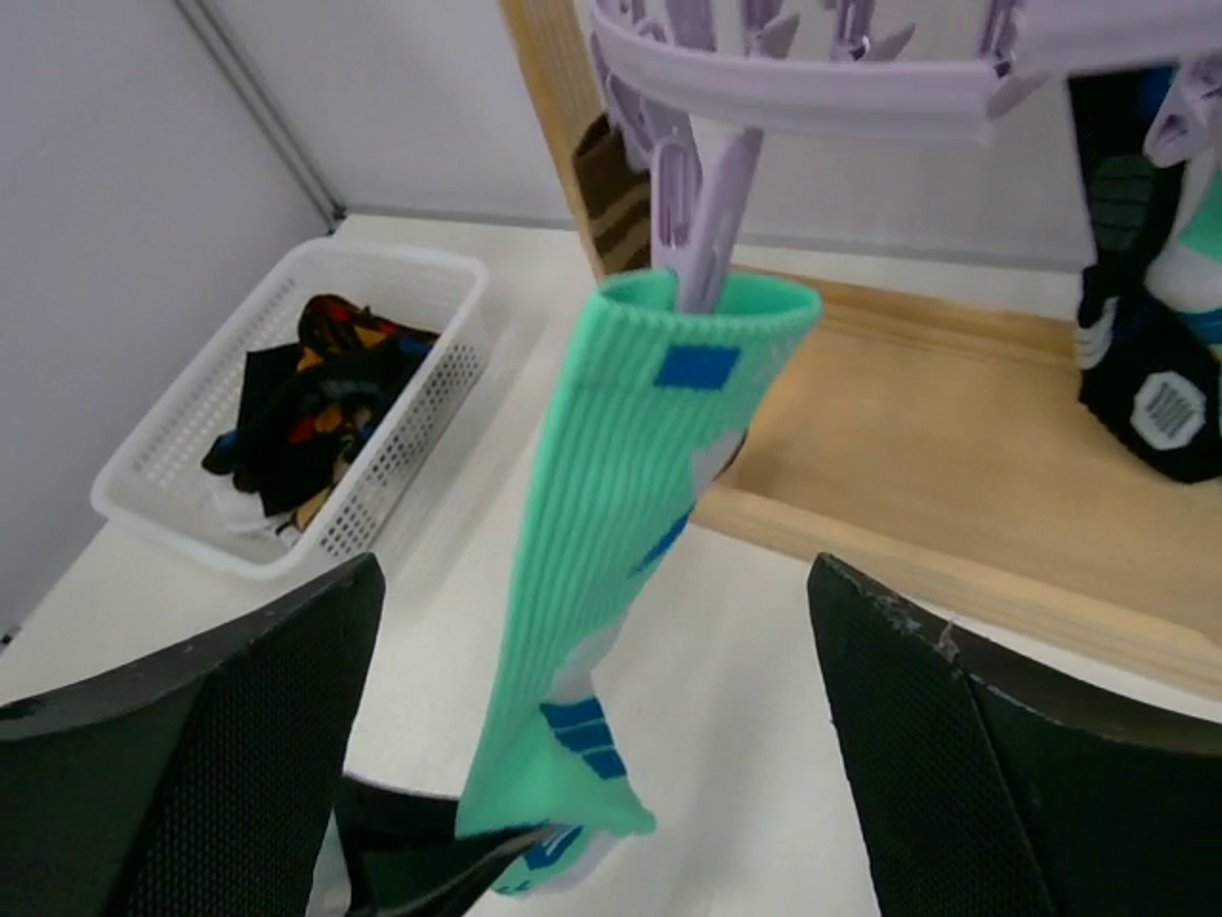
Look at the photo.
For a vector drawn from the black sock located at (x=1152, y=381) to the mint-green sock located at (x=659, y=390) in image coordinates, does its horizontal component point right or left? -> left
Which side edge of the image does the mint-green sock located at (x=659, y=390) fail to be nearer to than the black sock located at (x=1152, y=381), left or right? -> right
